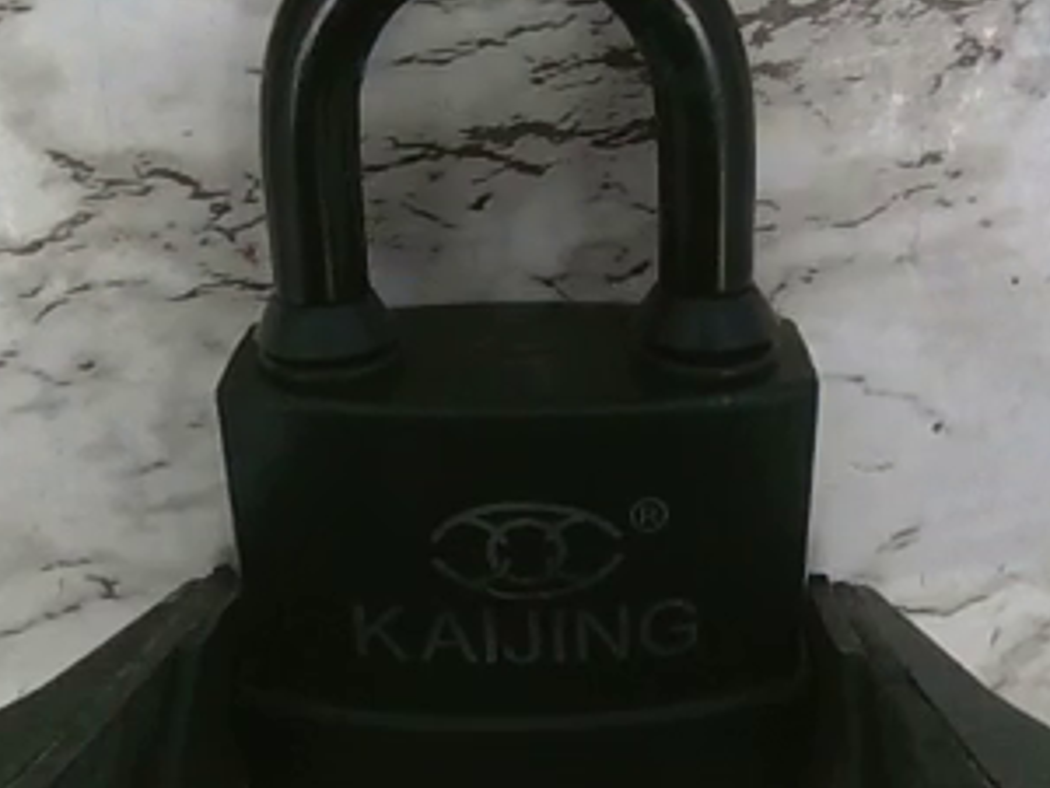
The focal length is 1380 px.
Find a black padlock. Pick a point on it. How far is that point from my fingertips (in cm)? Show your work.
Where the fingertips would meet: pixel (534, 615), depth ≈ 14.9 cm
Black padlock: pixel (526, 513), depth ≈ 12.0 cm
Ahead = object depth - fingertip depth = 12.0 - 14.9 = -2.9 cm
Right of the fingertips ≈ 0.1 cm
Down from the fingertips ≈ -1.3 cm
Straight-line distance = √(ahead² + right² + down²) = √((-2.9)² + 0.1² + (-1.3)²) = 3.2 cm
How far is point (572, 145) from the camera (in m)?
0.129
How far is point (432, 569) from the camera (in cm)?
12.2
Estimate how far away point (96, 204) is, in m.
0.128
